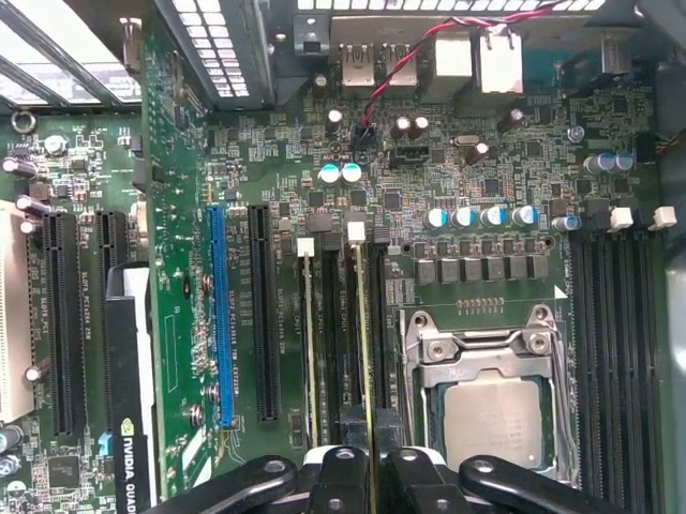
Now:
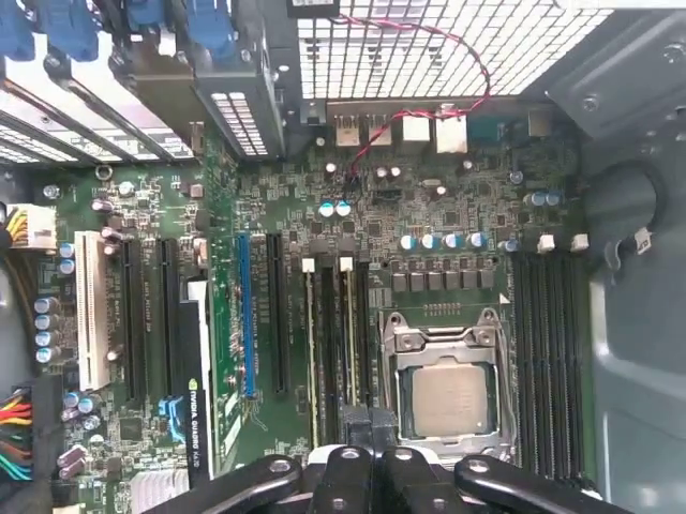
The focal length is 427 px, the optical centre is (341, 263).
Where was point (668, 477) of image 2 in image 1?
out of view
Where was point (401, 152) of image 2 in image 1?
[427, 99]
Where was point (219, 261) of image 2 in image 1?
[170, 237]
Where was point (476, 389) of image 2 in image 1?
[527, 411]
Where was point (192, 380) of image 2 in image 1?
[126, 421]
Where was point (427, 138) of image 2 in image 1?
[467, 73]
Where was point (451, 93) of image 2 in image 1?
[504, 7]
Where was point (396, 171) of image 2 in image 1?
[422, 122]
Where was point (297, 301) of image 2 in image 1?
[290, 297]
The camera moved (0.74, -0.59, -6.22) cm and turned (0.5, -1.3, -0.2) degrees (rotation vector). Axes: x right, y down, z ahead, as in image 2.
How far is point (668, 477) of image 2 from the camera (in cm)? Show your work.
Same point in image 1: out of view, so can't triangulate
Estimated depth ≈ 20.6 cm
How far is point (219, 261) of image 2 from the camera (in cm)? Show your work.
Same point in image 1: (170, 237)
Lens distortion: small
Without the rotation = (170, 237) rotated by (-0.5, 1.3, 0.2) degrees = (181, 240)
Disparity in x = 181 - 219 = -38 px
Pixels from centre = 181 - 341 = -160 px
Depth = (focal length · move right - pixels from centre · move ahead) / disparity = (427 · 0.74 - (-160) · (-6.22)) / (-38) = (315.98 - 995.2) / (-38) = -679.22 / (-38) = 17.9 cm
